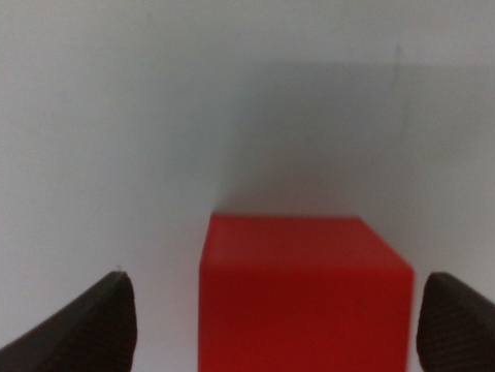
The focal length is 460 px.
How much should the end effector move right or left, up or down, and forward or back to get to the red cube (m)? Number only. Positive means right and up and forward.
0.006, 0.013, -0.009

